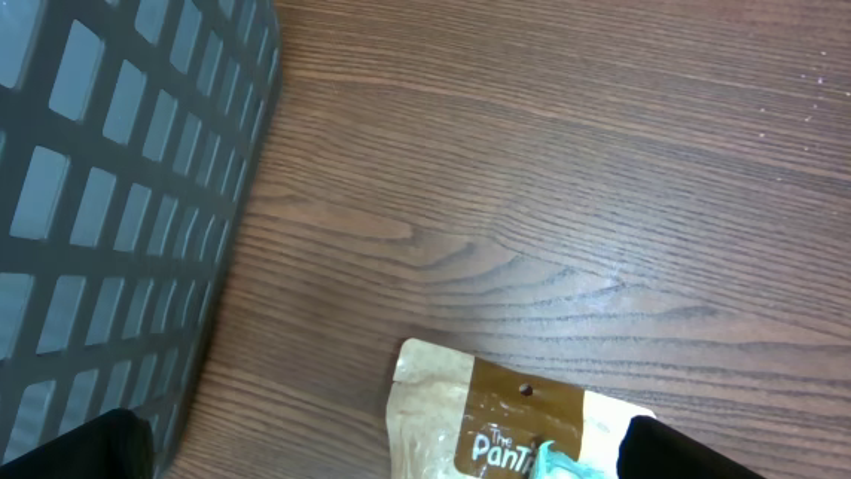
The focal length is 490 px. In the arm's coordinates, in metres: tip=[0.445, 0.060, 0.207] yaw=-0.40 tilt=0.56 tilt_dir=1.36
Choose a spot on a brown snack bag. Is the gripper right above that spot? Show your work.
Brown snack bag: pixel (475, 411)
Spot straight below the gripper: (415, 356)
Offset right in the image ≈ 0.034 m
Offset up in the image ≈ -0.029 m
Image right, in the arm's axes = (cos(yaw), sin(yaw)) = (cos(-0.40), sin(-0.40)) = (0.921, -0.389)
Image up, in the arm's axes = (-sin(yaw), cos(yaw)) = (0.389, 0.921)
Move = offset right × image right + offset up × image up = 0.034 × (0.921, -0.389) + (-0.029) × (0.389, 0.921) = (0.020, -0.040) m
Target = tip + move = (0.445, 0.060) + (0.020, -0.040) = (0.465, 0.020) m
Distance to move = √(0.020² + (-0.040)²) = 0.045 m
Lined up (within 0.02 m)? 0.045 ≥ 0.02, so no
